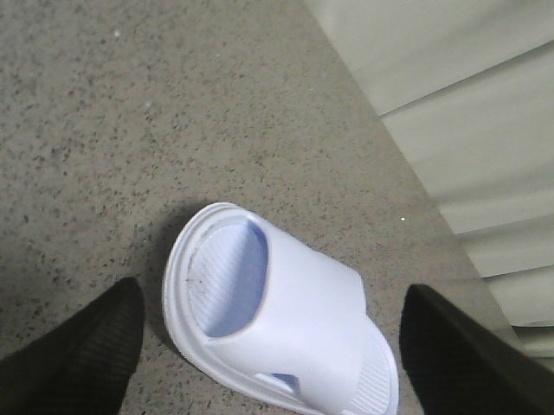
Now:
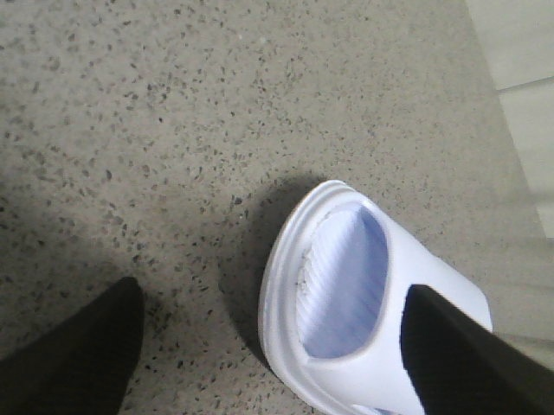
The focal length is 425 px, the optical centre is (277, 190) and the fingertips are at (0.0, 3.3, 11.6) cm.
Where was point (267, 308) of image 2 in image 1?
[167, 303]
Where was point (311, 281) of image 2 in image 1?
[208, 282]
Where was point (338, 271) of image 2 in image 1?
[236, 274]
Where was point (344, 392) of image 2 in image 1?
[241, 362]
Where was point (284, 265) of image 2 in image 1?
[176, 268]
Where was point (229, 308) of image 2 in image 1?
[143, 313]
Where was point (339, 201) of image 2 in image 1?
[222, 216]
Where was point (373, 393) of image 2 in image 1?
[265, 358]
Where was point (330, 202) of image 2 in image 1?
[212, 218]
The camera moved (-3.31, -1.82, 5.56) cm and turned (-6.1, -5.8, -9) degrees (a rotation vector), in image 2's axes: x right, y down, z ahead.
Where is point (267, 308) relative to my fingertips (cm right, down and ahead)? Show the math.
Same point in image 1: (167, 303)
Lens distortion: small
Without the rotation = (167, 303) rotated by (6.1, 5.8, 9) degrees = (201, 240)
Shift in y = 240 − 308 = -68 px
Pixels from centre = 240 − 190 = 50 px
Depth = (focal length × move down − pixels from centre × move ahead) ÷ shift = (425 × (-1.82) − 50 × 5.56) ÷ (-68) = (-773.5 − 278) ÷ (-68) = -1051.5 ÷ (-68) = 15.5 cm
Right of the camera = (x − centre x) × depth ÷ focal length = (267 − 277) × 15.5 ÷ 425 = -0.4 cm
Down from the camera = (y − centre y) × depth ÷ focal length = (308 − 190) × 15.5 ÷ 425 = 4.3 cm
Offset = (right, down, depth) − fingertips = (-0.4, 4.3, 15.5) − (0.0, 3.3, 11.6) = (-0.4, 1.0, 3.9) cm
Between the fingers? no
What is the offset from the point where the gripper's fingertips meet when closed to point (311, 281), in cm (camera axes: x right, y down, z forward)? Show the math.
Same point in image 1: (208, 282)
Lens distortion: small
Without the rotation = (208, 282) rotated by (6.1, 5.8, 9) degrees = (243, 227)
Shift in x = 243 − 311 = -68 px
Pixels from centre = 243 − 277 = -34 px
Depth = (focal length × move right − pixels from centre × move ahead) ÷ shift = (425 × (-3.31) − (-34) × 5.56) ÷ (-68) = (-1406.75 − (-189.04)) ÷ (-68) = -1217.71 ÷ (-68) = 17.9 cm
Right of the camera = (x − centre x) × depth ÷ focal length = (311 − 277) × 17.9 ÷ 425 = 1.4 cm
Down from the camera = (y − centre y) × depth ÷ focal length = (281 − 190) × 17.9 ÷ 425 = 3.8 cm
Offset = (right, down, depth) − fingertips = (1.4, 3.8, 17.9) − (0.0, 3.3, 11.6) = (1.4, 0.5, 6.3) cm
Between the fingers? no
